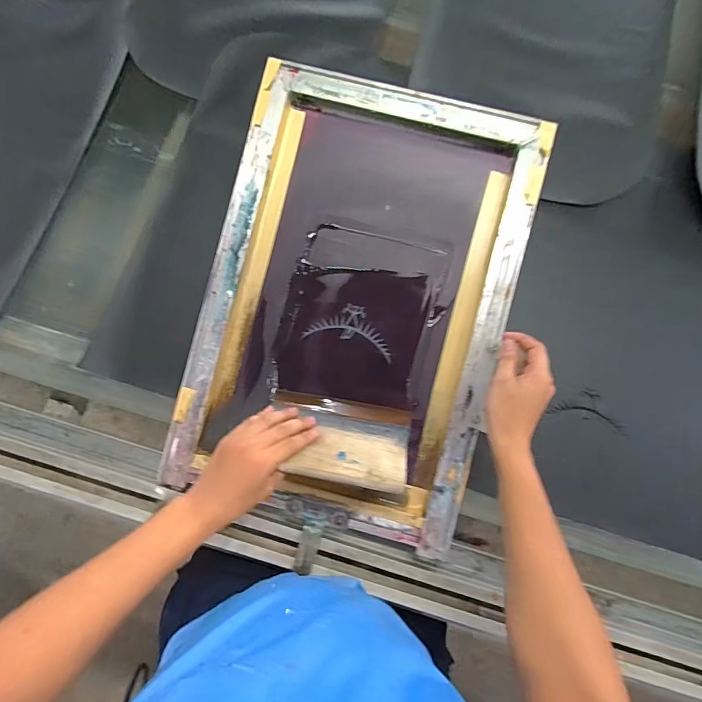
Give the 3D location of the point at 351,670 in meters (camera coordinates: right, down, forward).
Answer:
(0.000, 0.231, 0.306)

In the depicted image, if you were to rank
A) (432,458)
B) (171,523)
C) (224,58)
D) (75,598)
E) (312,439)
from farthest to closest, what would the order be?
1. (224,58)
2. (432,458)
3. (312,439)
4. (171,523)
5. (75,598)

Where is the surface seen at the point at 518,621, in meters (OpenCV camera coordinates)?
(0.154, 0.249, 0.390)

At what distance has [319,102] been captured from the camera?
580mm

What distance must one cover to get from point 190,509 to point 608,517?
0.578m

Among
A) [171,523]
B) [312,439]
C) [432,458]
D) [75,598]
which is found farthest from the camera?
[432,458]

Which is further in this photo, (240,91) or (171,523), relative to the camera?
(240,91)

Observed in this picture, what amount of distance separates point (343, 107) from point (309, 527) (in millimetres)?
565

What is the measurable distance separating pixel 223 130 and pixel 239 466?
1.816ft

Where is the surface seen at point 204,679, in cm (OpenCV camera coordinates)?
(-8.9, 20.0, 25.8)

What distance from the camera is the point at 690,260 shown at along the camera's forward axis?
669 mm

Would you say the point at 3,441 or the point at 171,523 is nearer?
the point at 171,523

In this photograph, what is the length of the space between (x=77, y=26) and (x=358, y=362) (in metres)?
0.729

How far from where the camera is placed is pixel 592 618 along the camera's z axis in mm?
368

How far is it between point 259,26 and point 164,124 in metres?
0.236

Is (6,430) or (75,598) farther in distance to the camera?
(6,430)

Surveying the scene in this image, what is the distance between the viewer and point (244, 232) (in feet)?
1.884

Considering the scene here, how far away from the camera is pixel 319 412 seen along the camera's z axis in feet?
1.837

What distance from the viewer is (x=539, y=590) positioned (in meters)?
0.389

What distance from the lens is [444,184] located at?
583 millimetres

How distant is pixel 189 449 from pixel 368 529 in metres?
0.262

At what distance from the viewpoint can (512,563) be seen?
419 millimetres

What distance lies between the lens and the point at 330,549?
556 mm
